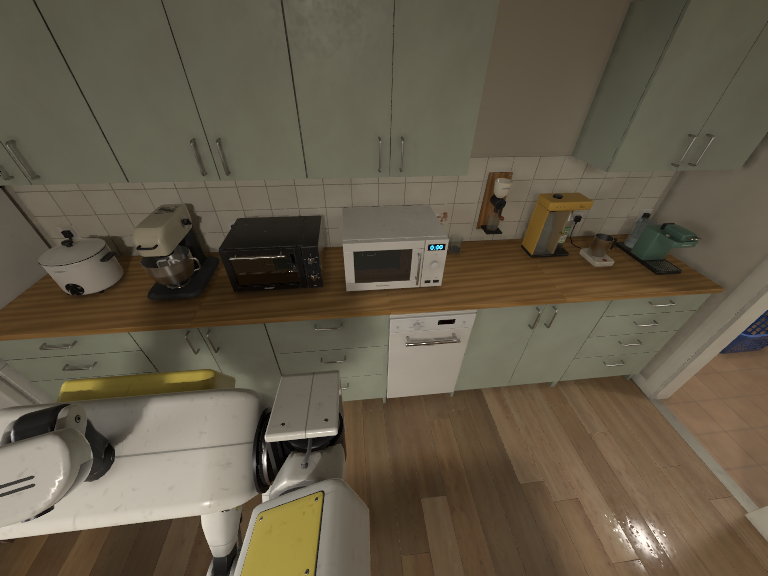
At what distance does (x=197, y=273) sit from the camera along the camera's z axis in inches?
61.35

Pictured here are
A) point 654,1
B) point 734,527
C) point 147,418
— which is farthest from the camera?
point 734,527

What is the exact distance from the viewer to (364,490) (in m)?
1.61

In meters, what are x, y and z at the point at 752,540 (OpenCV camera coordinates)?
(1.825, 1.250, 1.472)

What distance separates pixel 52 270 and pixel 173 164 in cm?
79.1

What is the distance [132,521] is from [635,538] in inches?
83.60

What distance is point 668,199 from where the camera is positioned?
1.88 metres

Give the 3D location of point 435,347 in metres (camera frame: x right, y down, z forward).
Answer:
(0.286, 0.330, 1.651)

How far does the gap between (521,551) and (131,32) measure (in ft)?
8.49

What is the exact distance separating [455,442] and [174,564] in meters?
1.51

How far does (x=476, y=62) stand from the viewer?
109.8 centimetres

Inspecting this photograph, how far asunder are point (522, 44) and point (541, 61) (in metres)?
0.13

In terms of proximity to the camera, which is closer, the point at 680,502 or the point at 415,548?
the point at 415,548

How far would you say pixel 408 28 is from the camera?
1017 millimetres

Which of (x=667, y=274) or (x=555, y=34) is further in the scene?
(x=667, y=274)

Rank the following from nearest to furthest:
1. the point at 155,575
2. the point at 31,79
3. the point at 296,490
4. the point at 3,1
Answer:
the point at 296,490 < the point at 3,1 < the point at 31,79 < the point at 155,575

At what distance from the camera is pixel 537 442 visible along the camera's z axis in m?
1.83

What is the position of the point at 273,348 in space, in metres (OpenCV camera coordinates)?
(-0.568, 0.311, 1.528)

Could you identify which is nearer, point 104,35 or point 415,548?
point 104,35

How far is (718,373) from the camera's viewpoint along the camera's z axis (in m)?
2.24

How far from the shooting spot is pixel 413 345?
152.4 centimetres

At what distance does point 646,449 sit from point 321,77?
2620 millimetres

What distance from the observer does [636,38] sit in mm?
1256
